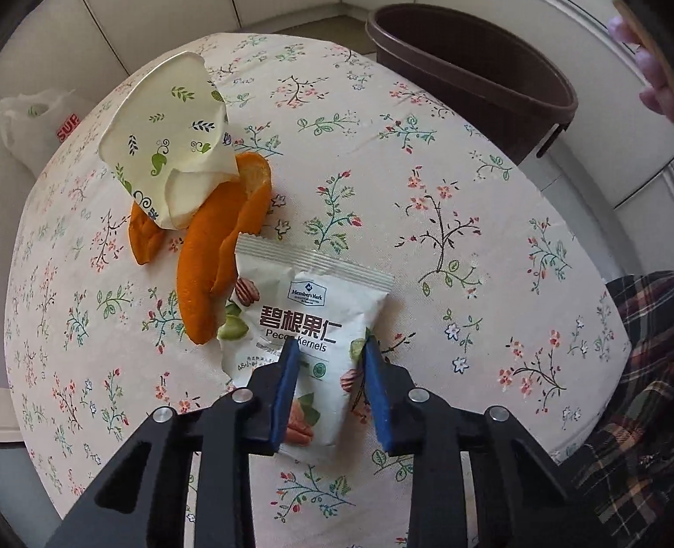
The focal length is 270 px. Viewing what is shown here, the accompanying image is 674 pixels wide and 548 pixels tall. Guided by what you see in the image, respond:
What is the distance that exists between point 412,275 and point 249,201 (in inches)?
3.71

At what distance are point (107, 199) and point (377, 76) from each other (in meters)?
0.267

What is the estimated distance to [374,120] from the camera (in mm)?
173

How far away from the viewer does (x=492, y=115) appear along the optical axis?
17.5cm

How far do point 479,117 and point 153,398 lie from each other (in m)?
0.327

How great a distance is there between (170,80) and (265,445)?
0.529 feet

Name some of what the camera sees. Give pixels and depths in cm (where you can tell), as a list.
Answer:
- flowered tablecloth (423,165): 16.0 cm
- bin (489,78)
- plaid sleeve (641,362)
- crushed paper cup (171,135): 11.0 cm

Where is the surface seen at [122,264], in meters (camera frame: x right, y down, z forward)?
(-0.155, -0.008, 0.149)

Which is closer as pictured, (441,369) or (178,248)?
(441,369)

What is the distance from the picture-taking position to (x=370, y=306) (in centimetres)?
12.1

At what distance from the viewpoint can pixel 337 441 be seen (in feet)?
0.350

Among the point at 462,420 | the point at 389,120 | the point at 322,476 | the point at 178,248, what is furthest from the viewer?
the point at 389,120

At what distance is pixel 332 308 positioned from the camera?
0.394ft

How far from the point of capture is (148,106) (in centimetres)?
9.4

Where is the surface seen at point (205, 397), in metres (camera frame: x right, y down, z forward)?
(-0.072, 0.068, 0.124)

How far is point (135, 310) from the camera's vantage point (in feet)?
0.457

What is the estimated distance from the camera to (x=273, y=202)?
0.510ft

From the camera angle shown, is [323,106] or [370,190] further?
[323,106]
